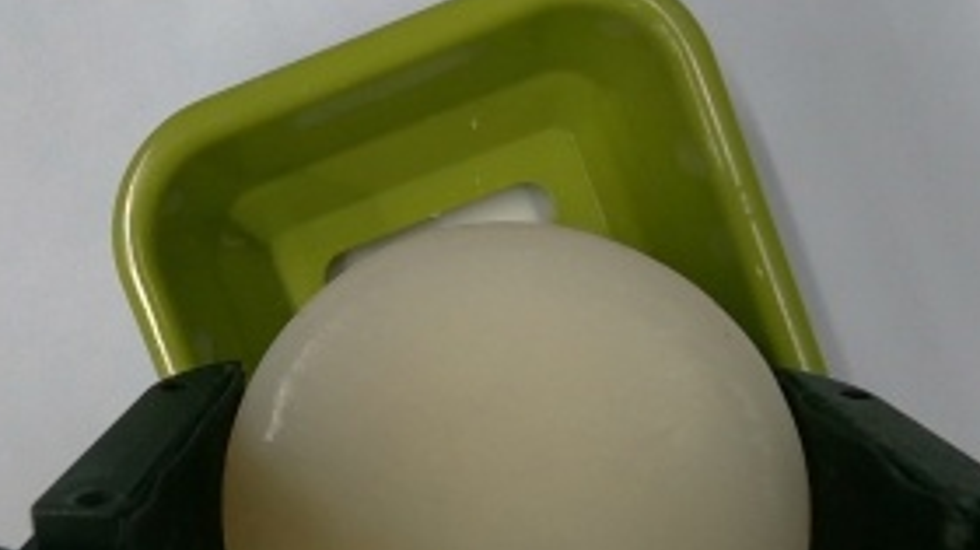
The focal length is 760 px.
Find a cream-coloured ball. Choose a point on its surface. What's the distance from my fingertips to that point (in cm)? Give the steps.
Where the fingertips would meet: at (486, 397), depth ≈ 11.2 cm
Cream-coloured ball: at (516, 485), depth ≈ 7.6 cm
Forward = object depth − fingertip depth = 7.6 − 11.2 = -3.6 cm
Right of the fingertips ≈ 0.0 cm
Down from the fingertips ≈ 0.7 cm
Distance = √(forward² + right² + down²) = √((-3.6)² + 0.0² + 0.7²) = 3.7 cm
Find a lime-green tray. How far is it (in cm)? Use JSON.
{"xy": [544, 85], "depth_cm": 13.1}
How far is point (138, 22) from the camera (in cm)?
14.5
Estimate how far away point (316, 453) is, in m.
0.078
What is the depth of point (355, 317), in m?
0.078
